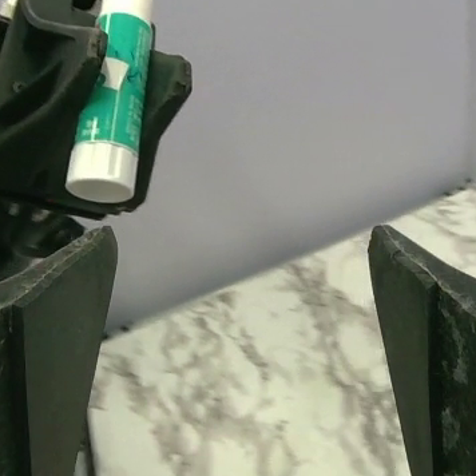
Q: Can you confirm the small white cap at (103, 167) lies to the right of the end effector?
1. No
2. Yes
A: 1
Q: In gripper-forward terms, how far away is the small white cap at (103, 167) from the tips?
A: 1.9 cm
